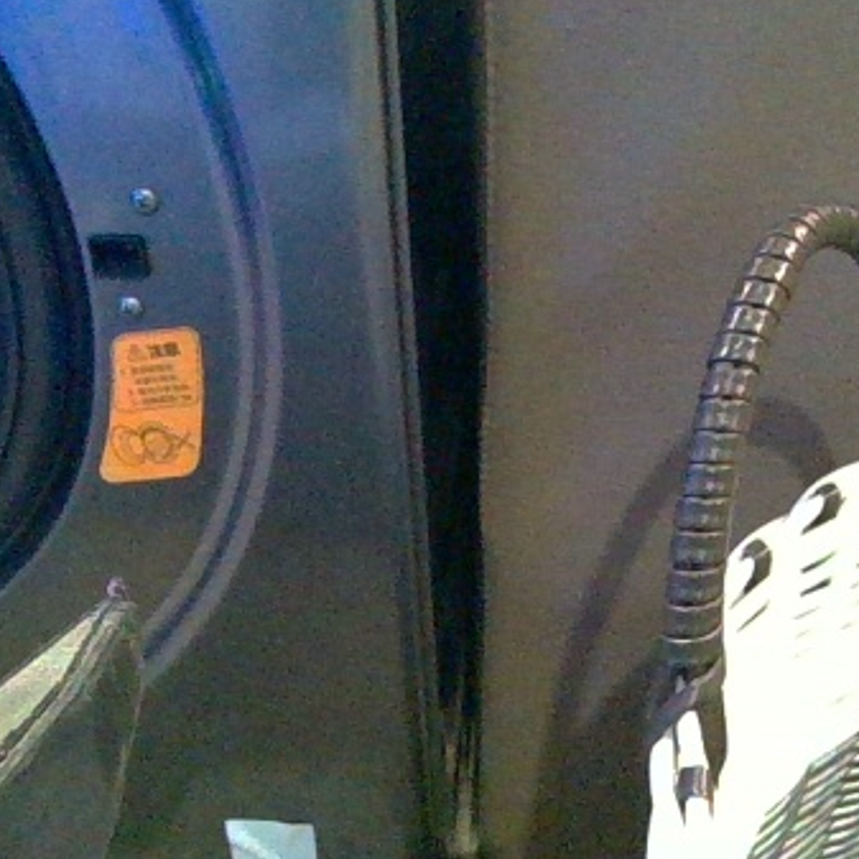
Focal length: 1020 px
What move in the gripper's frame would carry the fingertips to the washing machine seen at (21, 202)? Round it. left: 14 centimeters, then down: 4 centimeters, then forward: 23 centimeters
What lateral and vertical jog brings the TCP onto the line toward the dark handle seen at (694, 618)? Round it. right: 4 centimeters, then down: 7 centimeters
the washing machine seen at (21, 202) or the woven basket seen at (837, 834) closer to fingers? the washing machine
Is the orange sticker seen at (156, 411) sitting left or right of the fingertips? left
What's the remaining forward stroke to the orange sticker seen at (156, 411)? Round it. 22 centimeters
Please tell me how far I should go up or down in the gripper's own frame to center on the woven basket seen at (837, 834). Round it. down: 27 centimeters
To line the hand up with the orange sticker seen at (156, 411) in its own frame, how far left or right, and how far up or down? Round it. left: 11 centimeters, then down: 11 centimeters
